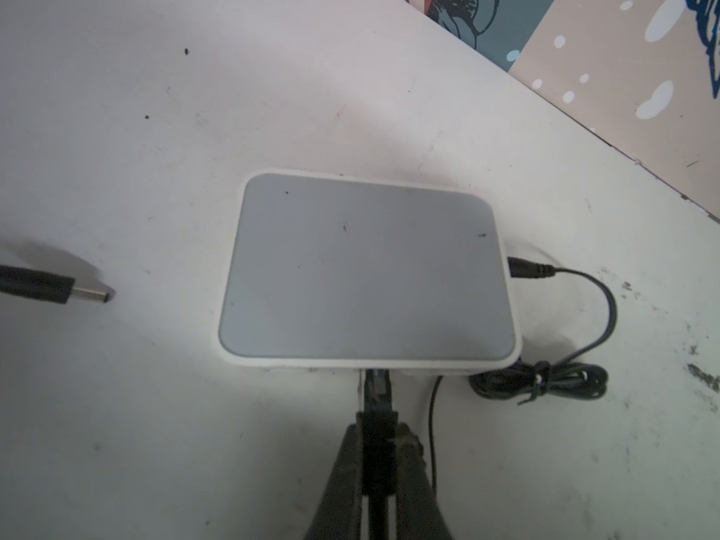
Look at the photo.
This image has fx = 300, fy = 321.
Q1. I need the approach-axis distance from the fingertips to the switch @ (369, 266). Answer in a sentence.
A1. In the pointing direction, the distance still to close between the jaws and the switch @ (369, 266) is 3.7 cm.

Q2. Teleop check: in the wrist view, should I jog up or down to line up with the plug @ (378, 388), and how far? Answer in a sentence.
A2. In the eye-in-hand camera, the up/down gap between the gripper's aim and the plug @ (378, 388) is 0.8 cm up.

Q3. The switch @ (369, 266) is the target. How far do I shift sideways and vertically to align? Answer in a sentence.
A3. The lateral and vertical move bringing the gripper in line with the switch @ (369, 266) is 0.2 cm left and 3.7 cm up.

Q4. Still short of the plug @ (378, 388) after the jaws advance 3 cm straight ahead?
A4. nope

